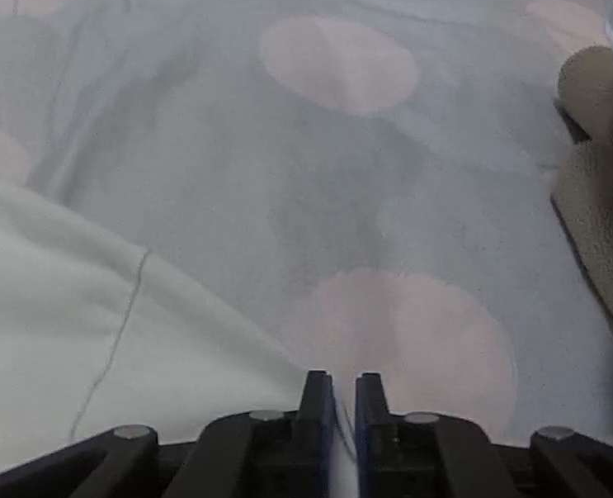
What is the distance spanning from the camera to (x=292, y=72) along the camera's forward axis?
0.913ft

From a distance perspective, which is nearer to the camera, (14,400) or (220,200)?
(14,400)

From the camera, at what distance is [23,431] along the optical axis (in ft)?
0.439

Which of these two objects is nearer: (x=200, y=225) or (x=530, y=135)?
(x=200, y=225)

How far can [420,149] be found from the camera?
257 mm

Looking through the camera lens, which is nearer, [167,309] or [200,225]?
[167,309]

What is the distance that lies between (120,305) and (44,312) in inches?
0.86

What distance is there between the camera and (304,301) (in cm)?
19.5

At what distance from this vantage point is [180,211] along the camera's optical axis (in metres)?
0.211

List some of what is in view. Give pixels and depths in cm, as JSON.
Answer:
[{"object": "grey bedspread", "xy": [189, 71], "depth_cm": 26.8}]

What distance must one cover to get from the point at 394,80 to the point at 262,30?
0.237 feet

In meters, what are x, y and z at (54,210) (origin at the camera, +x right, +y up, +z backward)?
(-0.073, 0.011, -0.170)

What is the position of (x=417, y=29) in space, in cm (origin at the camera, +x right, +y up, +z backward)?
(6.1, 12.3, -32.7)

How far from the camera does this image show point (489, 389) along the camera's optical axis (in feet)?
0.603

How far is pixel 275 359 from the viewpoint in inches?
5.99

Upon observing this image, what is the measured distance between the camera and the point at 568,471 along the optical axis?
0.075 m

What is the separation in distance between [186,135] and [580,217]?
0.526ft

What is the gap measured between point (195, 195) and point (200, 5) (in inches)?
5.70
